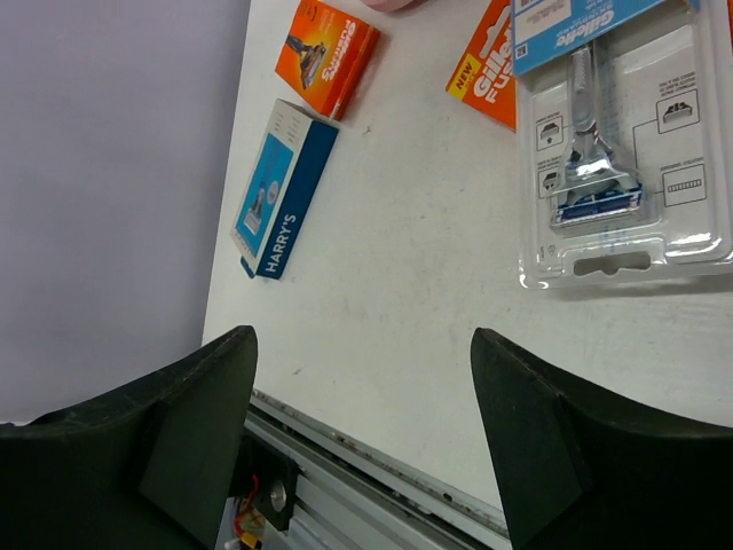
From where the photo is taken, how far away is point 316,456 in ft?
1.457

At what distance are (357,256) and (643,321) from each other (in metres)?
0.252

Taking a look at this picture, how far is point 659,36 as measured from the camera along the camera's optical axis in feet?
0.683

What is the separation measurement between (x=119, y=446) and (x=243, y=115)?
0.747 m

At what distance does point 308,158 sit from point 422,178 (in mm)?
164

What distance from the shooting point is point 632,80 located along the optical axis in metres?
0.215

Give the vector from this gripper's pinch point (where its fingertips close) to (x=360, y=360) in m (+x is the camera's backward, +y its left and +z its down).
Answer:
(-0.251, 0.001, 0.058)

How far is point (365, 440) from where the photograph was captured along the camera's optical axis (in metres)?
0.378

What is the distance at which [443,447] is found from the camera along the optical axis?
0.311m

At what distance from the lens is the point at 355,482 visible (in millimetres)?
391

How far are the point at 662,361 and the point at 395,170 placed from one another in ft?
0.838

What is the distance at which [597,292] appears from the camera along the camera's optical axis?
0.242 m

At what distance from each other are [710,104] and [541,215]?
0.085 metres

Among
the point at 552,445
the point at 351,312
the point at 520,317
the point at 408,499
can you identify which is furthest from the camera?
the point at 351,312

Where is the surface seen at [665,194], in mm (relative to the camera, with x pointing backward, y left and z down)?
(-198, -134, -35)

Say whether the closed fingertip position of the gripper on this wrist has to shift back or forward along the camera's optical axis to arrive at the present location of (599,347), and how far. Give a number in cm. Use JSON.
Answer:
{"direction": "forward", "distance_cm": 8.7}

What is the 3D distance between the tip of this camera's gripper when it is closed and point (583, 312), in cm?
15.7

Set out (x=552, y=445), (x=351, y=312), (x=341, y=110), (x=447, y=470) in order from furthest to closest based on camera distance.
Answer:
1. (x=341, y=110)
2. (x=351, y=312)
3. (x=447, y=470)
4. (x=552, y=445)

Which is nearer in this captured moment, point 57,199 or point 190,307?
point 57,199

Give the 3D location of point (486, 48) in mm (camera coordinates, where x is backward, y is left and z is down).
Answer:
(-299, -81, -150)

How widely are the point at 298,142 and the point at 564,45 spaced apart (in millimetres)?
309

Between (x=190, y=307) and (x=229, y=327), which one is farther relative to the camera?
(x=190, y=307)

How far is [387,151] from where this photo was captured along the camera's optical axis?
411mm

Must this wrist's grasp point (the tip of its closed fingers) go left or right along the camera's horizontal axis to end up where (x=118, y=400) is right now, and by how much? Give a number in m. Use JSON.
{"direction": "left", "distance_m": 0.043}

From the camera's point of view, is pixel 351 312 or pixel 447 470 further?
pixel 351 312

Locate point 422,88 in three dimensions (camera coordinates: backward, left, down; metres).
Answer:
(-0.385, -0.050, -0.158)

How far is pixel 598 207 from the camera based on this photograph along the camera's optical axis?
0.213 metres
